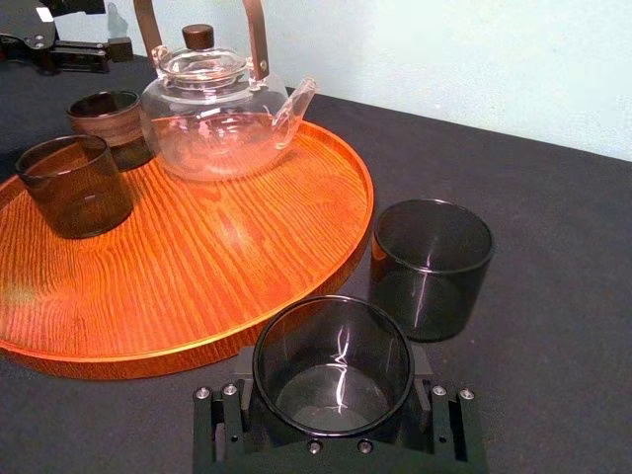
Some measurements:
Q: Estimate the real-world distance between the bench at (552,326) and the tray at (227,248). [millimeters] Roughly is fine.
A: Approximately 226 mm.
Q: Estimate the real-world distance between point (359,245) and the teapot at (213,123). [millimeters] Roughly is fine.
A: Approximately 169 mm.
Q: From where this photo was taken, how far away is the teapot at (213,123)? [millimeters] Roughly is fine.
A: Approximately 336 mm.
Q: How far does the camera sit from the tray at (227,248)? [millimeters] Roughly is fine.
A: Approximately 298 mm.
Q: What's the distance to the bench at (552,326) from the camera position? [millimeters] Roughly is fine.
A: Approximately 235 mm.
